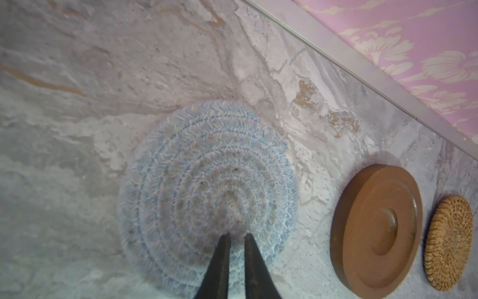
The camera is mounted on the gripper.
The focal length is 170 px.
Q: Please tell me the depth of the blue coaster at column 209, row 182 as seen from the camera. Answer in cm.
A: roughly 9.6 cm
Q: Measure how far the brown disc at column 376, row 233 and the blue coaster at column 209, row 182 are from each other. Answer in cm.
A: roughly 15.6 cm
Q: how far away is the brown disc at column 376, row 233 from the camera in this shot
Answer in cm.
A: roughly 14.7 cm
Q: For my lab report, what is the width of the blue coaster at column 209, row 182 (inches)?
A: roughly 4.3 in
